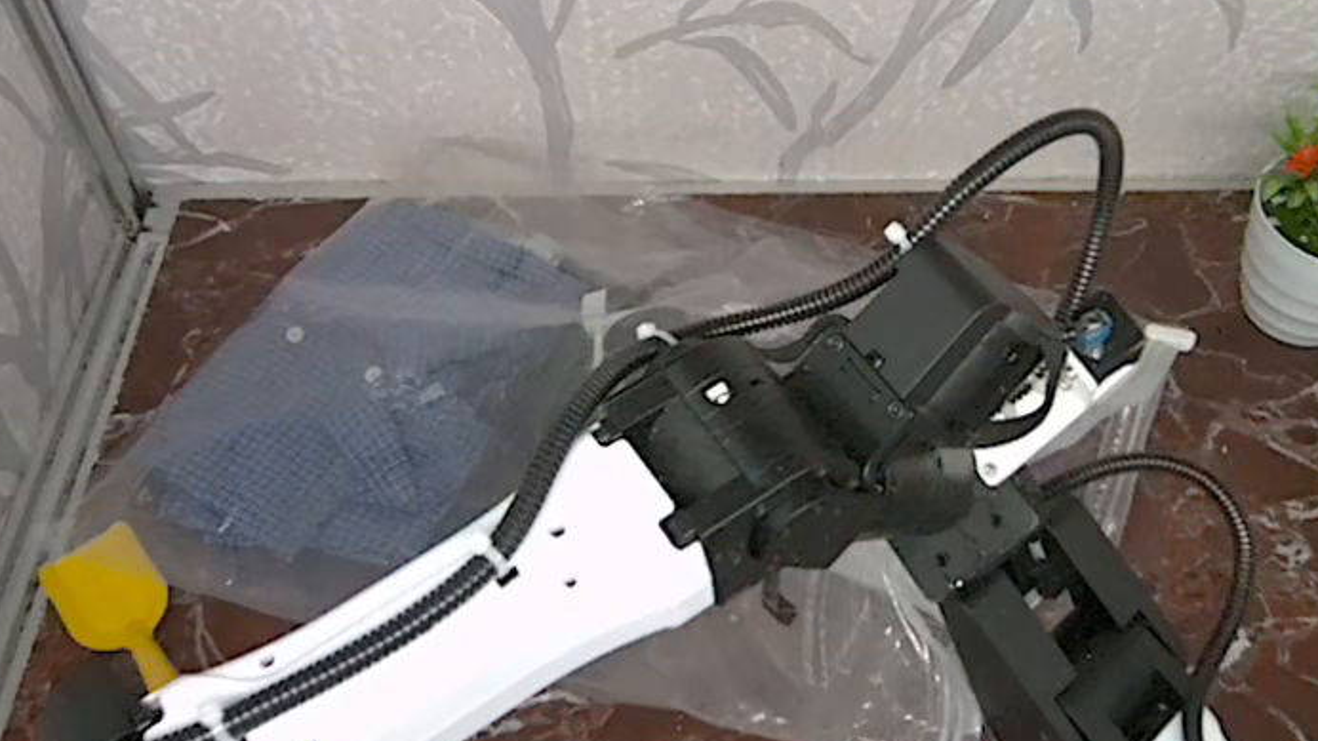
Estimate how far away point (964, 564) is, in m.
0.625
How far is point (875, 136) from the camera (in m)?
1.233
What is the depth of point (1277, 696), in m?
0.941
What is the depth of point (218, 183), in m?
1.269
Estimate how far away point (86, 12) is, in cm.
111.8
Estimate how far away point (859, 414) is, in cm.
51.4
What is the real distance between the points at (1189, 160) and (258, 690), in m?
1.035
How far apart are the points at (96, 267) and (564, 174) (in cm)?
42.0
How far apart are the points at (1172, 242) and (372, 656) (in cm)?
91.7
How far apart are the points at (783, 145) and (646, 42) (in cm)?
16.0
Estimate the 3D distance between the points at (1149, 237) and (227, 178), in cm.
81.8
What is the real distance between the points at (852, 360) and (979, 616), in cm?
21.7
